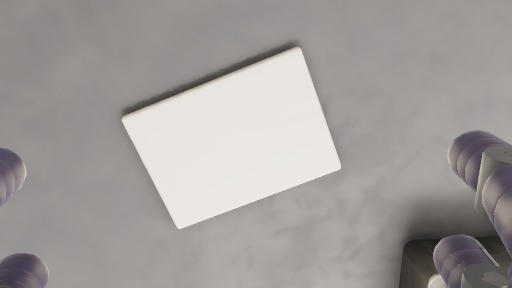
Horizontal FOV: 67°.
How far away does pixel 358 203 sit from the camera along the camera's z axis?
319mm

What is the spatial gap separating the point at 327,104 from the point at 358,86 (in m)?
0.026

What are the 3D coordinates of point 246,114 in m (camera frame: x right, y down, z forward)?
(-0.007, -0.022, 0.284)

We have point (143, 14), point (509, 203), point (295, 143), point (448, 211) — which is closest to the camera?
point (509, 203)

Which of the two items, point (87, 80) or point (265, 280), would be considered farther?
point (265, 280)

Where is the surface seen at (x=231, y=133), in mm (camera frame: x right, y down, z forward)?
(-18, -8, 288)

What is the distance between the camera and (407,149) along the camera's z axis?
0.306 m

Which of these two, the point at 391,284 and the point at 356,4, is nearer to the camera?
the point at 356,4

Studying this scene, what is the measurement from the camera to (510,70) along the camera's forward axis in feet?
0.951

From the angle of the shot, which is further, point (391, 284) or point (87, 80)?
point (391, 284)

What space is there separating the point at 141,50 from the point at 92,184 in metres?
0.113

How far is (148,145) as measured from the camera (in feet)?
0.945

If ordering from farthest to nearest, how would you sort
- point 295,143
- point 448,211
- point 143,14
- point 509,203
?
point 448,211 > point 295,143 > point 143,14 > point 509,203

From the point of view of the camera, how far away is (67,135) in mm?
292

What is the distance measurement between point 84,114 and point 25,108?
0.042m

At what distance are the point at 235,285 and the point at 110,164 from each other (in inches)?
5.83

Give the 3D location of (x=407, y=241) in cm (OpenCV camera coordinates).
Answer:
(12.9, 8.3, 33.1)

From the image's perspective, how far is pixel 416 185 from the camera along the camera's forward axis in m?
0.316

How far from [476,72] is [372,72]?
3.09 inches

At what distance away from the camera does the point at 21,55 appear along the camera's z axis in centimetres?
27.3

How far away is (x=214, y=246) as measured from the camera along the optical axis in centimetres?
32.5

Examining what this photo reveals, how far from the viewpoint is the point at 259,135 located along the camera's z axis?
28.9cm

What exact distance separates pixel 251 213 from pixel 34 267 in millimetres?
188
